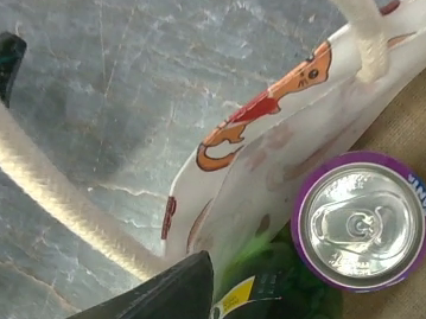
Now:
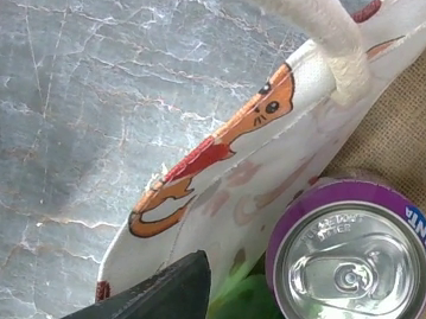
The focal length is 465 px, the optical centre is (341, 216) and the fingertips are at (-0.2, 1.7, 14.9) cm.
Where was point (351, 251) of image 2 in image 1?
[362, 204]
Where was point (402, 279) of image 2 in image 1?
[402, 230]
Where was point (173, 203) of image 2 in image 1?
[228, 146]
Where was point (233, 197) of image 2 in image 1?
[268, 160]
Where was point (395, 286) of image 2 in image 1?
[396, 236]
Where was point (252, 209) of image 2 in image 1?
[279, 179]
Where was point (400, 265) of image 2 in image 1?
[401, 219]
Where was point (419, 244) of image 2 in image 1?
[418, 204]
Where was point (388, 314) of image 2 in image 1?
[389, 259]
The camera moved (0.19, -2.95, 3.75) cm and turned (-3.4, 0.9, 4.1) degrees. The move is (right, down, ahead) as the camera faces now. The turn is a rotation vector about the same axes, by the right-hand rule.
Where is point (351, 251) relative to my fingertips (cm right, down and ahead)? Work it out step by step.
Match in image 1: (362, 204)
Lens distortion: small
With the camera's turn undone = (362, 204) rotated by (3.4, -0.9, -4.1) degrees = (353, 175)
Disparity in y = 175 - 251 = -76 px
Pixels from centre = 175 - 216 = -41 px
Depth = (focal length × move down - pixels from centre × move ahead) / disparity = (465 × (-2.95) - (-41) × 3.75) / (-76) = (-1371.75 - (-153.75)) / (-76) = -1218 / (-76) = 16.0 cm
Right of the camera = (x - centre x) × depth / focal length = (351 - 341) × 16.0 / 465 = 0.3 cm
Down from the camera = (y - centre y) × depth / focal length = (251 - 216) × 16.0 / 465 = 1.2 cm
Offset = (right, down, depth) - fingertips = (0.3, 1.2, 16.0) - (-0.2, 1.7, 14.9) = (0.5, -0.5, 1.1) cm
Between the fingers? maybe
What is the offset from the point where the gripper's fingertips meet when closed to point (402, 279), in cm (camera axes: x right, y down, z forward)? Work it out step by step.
Match in image 1: (402, 230)
Lens distortion: small
With the camera's turn undone = (402, 230) rotated by (3.4, -0.9, -4.1) degrees = (394, 198)
Disparity in y = 198 - 279 = -81 px
Pixels from centre = 198 - 216 = -18 px
Depth = (focal length × move down - pixels from centre × move ahead) / disparity = (465 × (-2.95) - (-18) × 3.75) / (-81) = (-1371.75 - (-67.5)) / (-81) = -1304.25 / (-81) = 16.1 cm
Right of the camera = (x - centre x) × depth / focal length = (402 - 341) × 16.1 / 465 = 2.1 cm
Down from the camera = (y - centre y) × depth / focal length = (279 - 216) × 16.1 / 465 = 2.2 cm
Offset = (right, down, depth) - fingertips = (2.1, 2.2, 16.1) - (-0.2, 1.7, 14.9) = (2.3, 0.5, 1.2) cm
Between the fingers? maybe
